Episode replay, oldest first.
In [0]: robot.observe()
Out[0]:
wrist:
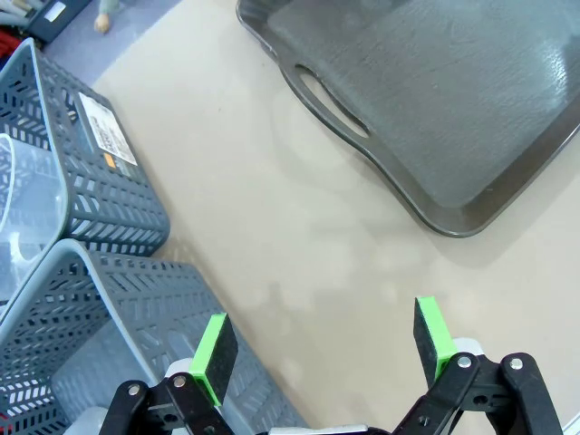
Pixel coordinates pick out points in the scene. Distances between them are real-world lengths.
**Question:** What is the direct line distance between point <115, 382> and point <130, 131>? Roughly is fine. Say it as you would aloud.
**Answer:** Ten inches.

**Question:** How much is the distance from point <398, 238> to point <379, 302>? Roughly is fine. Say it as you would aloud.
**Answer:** Two inches.

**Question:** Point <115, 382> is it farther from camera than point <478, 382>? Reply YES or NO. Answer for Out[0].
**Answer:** YES.

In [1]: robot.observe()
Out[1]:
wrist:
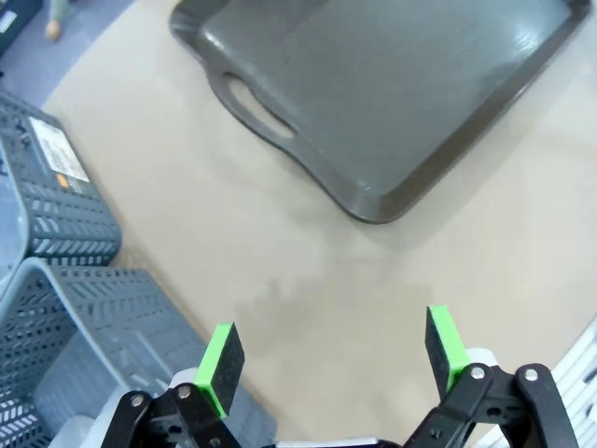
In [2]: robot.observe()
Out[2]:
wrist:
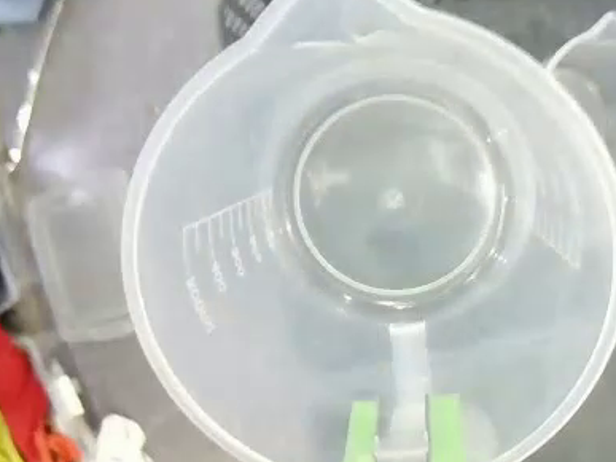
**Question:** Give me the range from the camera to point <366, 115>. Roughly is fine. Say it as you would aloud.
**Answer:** Seven inches.

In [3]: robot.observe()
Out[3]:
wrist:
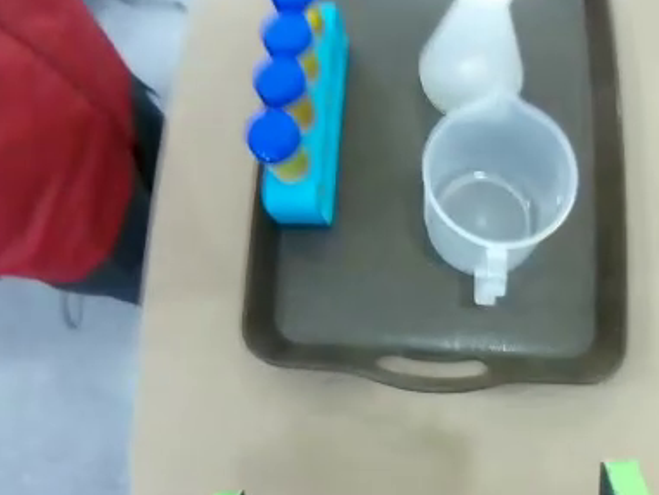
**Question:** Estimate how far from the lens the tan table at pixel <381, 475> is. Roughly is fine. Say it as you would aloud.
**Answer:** Eighteen inches.

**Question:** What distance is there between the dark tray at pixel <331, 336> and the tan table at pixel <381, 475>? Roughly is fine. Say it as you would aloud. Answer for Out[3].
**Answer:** Four inches.

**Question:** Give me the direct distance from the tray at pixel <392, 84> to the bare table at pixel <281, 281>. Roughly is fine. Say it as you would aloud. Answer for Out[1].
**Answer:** Seven inches.

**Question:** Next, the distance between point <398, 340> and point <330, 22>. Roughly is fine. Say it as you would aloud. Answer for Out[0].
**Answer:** Eleven inches.

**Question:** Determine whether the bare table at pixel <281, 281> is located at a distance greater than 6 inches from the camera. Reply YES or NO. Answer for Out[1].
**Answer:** YES.

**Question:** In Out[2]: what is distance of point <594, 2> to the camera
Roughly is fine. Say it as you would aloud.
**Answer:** Fifteen inches.

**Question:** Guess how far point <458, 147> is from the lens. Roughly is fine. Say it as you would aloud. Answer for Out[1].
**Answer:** Nine inches.

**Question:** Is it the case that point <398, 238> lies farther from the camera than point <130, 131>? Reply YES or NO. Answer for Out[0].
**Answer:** NO.

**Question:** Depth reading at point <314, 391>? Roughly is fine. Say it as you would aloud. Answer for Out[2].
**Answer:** Five inches.

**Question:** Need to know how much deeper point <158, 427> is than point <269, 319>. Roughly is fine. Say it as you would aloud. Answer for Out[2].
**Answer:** Fifty inches.

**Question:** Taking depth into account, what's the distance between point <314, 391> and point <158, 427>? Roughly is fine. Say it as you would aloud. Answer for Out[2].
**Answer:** Fifty-six inches.

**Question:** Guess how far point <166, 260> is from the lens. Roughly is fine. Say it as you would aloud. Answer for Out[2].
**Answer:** Five inches.

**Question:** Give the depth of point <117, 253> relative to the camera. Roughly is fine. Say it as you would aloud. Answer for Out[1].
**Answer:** Eleven inches.

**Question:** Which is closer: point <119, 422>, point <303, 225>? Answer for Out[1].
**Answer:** Point <119, 422>.

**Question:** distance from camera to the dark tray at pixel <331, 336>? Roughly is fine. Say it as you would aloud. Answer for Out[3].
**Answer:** Nineteen inches.

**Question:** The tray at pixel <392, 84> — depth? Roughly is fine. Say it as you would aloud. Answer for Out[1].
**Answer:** Ten inches.

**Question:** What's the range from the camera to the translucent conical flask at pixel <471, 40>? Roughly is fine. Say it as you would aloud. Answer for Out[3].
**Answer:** Sixteen inches.

